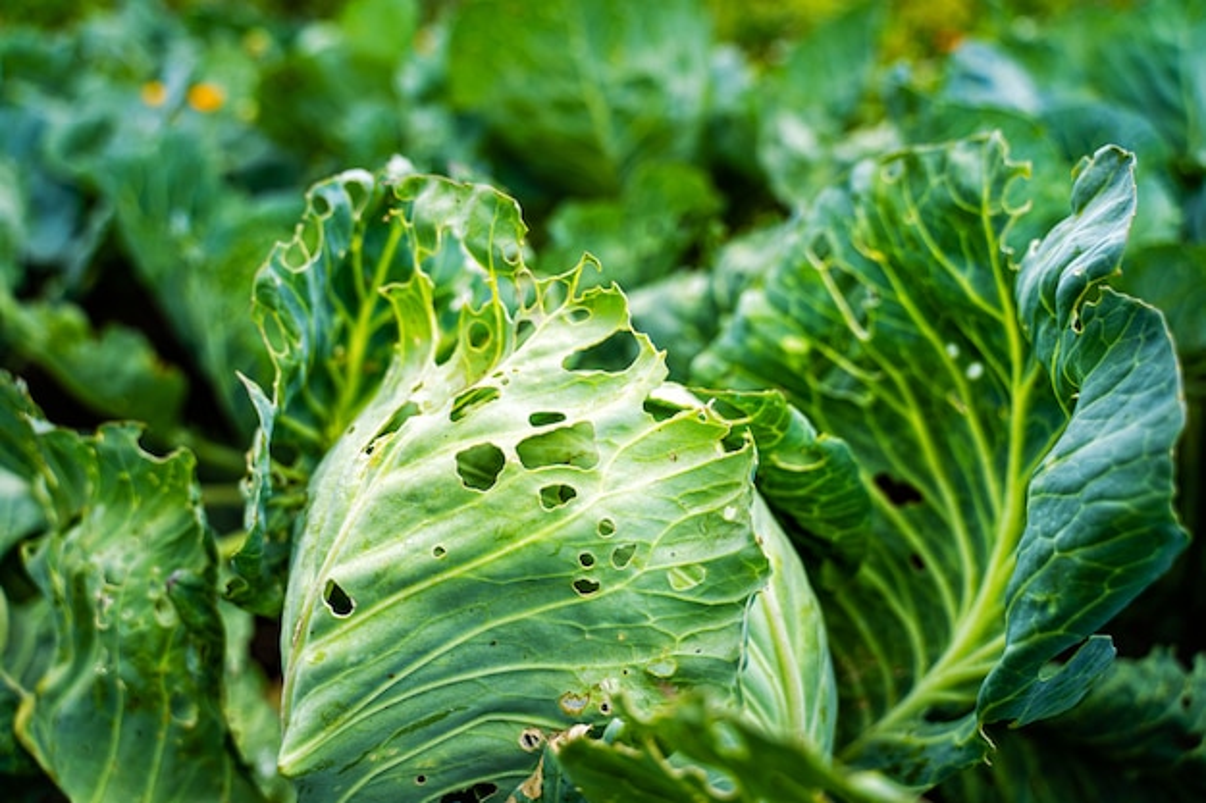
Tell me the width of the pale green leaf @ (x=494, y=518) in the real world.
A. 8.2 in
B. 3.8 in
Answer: A
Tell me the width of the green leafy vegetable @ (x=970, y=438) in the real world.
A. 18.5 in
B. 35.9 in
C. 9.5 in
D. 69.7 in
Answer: C
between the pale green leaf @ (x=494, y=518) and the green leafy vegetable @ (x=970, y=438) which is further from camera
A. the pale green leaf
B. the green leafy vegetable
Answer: B
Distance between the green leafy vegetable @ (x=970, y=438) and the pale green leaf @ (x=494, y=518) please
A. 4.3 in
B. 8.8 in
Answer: B
